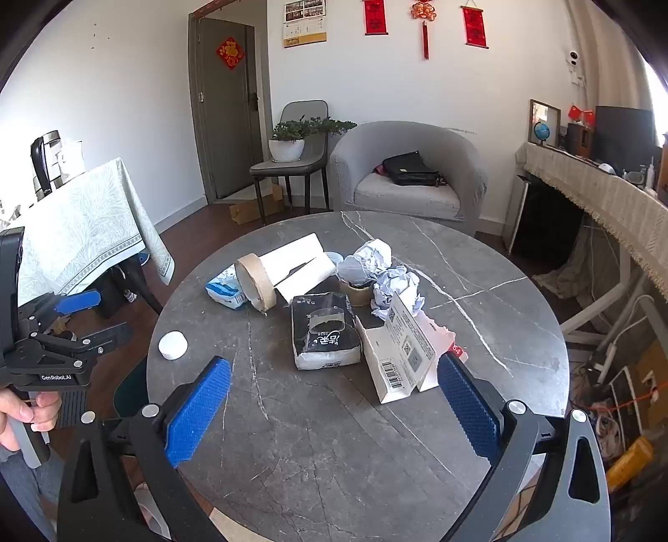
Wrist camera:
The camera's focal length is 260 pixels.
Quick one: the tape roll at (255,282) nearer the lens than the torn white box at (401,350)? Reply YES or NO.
NO.
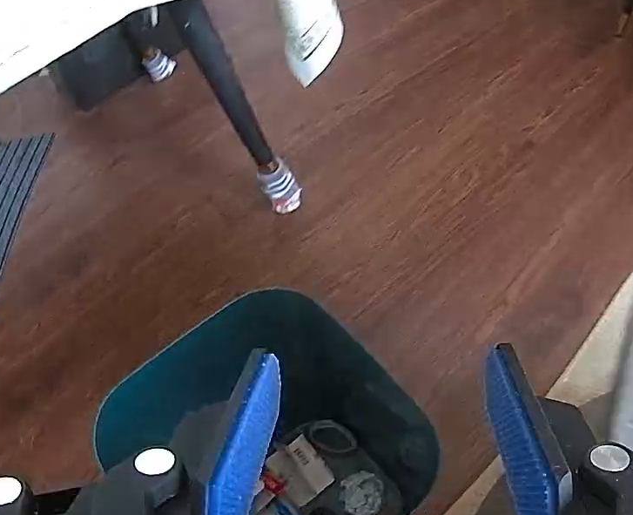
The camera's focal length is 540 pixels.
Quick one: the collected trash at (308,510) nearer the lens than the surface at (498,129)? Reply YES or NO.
YES.
